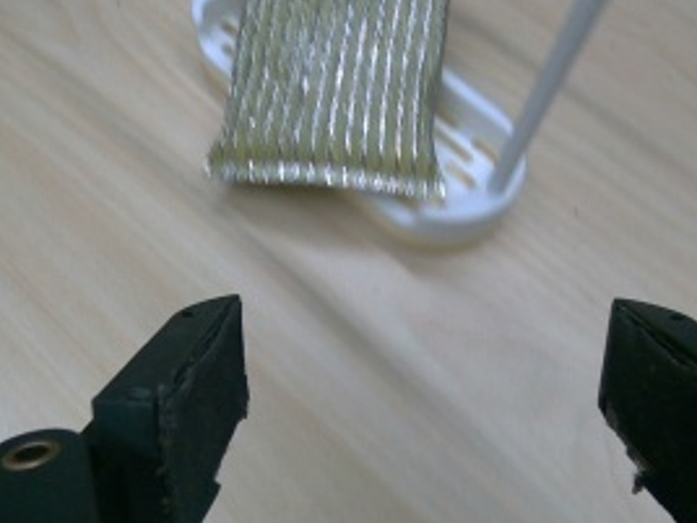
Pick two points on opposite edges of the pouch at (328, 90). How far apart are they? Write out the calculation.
Physical span ≈ 8.5 cm
Endpoints: (229, 88), (434, 93)
Span in pixels = √((434 − 229)² + (93 − 88)²) = 205 px
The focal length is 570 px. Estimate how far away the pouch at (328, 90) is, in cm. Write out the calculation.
Distance from the camera = focal length × physical span ÷ span in pixels = 570 × 8.5 ÷ 205 = 23.6 cm
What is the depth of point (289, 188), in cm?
24.5
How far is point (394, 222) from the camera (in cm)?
22.5
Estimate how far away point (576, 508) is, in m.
0.203
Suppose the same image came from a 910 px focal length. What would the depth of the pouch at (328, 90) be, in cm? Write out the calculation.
Distance from the camera = focal length × physical span ÷ span in pixels = 910 × 8.5 ÷ 205 = 37.7 cm
